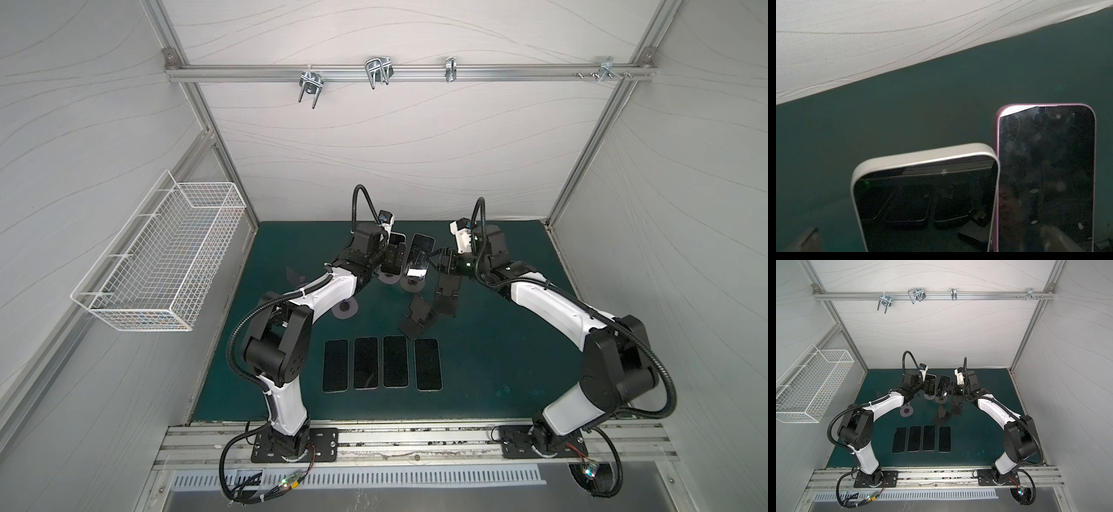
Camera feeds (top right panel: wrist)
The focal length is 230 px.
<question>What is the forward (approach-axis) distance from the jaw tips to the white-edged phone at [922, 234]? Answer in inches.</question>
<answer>0.8</answer>
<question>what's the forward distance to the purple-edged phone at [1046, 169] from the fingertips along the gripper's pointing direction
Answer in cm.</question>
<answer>6.3</answer>
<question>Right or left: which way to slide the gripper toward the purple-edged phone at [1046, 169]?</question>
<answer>right</answer>
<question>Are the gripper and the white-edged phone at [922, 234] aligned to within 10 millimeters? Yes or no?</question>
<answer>no</answer>
